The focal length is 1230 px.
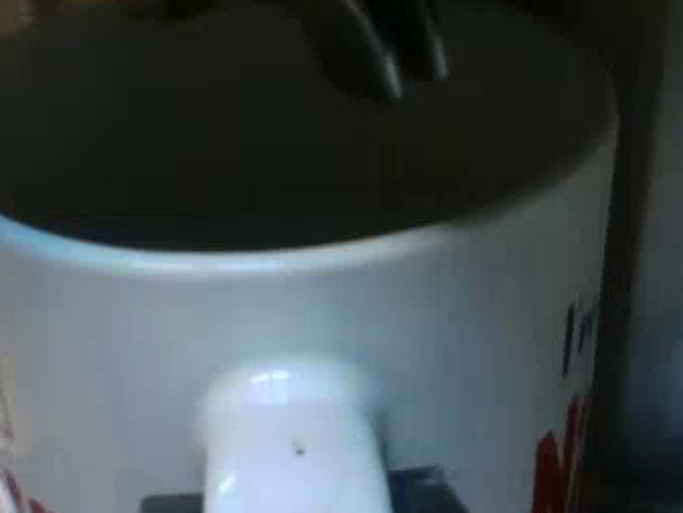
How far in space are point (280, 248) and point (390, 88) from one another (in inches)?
1.08

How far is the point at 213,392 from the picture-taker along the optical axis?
4.70 inches

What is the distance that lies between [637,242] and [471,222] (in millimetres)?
72

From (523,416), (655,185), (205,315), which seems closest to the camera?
(205,315)

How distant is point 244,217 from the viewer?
121mm

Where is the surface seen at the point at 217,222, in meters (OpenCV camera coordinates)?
(-0.012, -0.003, 0.121)

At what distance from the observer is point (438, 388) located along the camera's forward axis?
128mm

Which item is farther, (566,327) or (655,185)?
(655,185)

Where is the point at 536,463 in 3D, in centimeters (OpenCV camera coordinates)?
(2.3, 2.5, 14.8)

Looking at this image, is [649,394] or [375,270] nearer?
[375,270]

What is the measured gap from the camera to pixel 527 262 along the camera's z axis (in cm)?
13.0

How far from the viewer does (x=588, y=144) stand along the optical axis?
13.6cm

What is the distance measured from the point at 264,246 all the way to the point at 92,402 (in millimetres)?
25

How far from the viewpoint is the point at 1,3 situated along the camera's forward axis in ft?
0.66

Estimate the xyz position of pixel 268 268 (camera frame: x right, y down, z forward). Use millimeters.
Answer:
(-7, 1, 114)

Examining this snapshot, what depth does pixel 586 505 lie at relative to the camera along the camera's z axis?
214 millimetres

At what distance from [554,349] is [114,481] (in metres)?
0.05

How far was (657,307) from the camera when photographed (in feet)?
0.63

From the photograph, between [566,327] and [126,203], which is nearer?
[126,203]

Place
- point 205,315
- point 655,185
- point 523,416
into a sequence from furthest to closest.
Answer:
point 655,185, point 523,416, point 205,315

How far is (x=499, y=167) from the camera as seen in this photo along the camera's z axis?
0.13m

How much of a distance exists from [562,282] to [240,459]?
48mm
